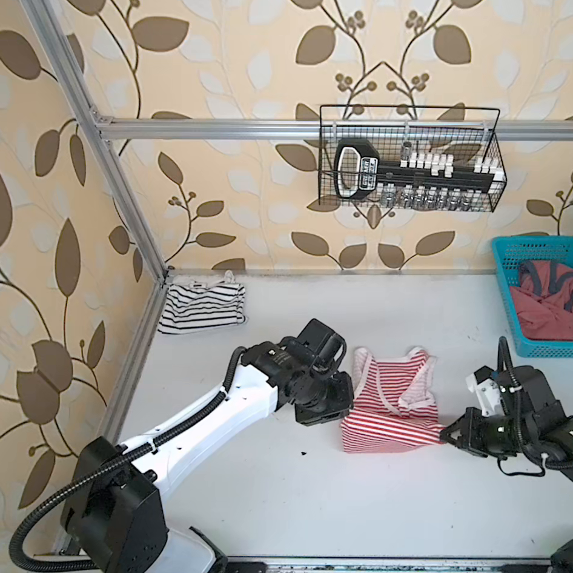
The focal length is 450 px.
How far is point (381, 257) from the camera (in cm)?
123.4
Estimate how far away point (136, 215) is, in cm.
110.1
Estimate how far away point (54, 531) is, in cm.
85.4
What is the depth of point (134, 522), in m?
0.406
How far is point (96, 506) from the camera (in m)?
0.456
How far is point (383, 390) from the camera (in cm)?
99.6
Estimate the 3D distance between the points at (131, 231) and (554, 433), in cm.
104.5
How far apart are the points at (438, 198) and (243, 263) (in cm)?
59.6
